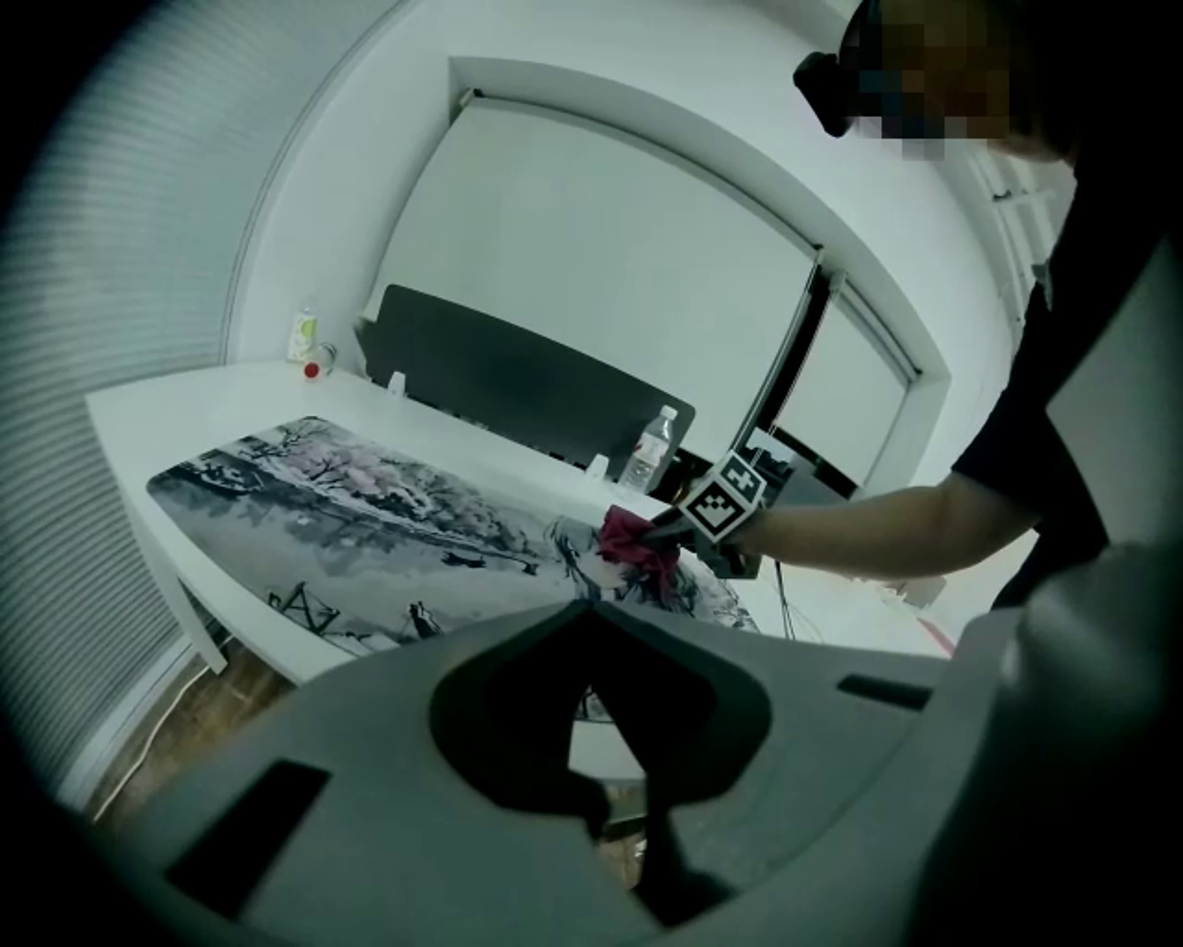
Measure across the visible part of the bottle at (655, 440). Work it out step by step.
True span ≈ 19.5 cm
Edge pixels: (633, 488), (671, 408)
Span in pixels = √((671 − 633)² + (488 − 408)²) = 89 px
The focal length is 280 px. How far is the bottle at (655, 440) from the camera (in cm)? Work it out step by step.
Depth = focal length × true span / span in pixels = 280 × 19.5 / 89 = 61.3 cm
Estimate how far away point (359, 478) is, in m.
0.30
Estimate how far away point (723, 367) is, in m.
0.80
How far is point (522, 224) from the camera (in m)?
0.63
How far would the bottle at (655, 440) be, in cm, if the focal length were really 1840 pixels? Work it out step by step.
Depth = focal length × true span / span in pixels = 1840 × 19.5 / 89 = 403.1 cm
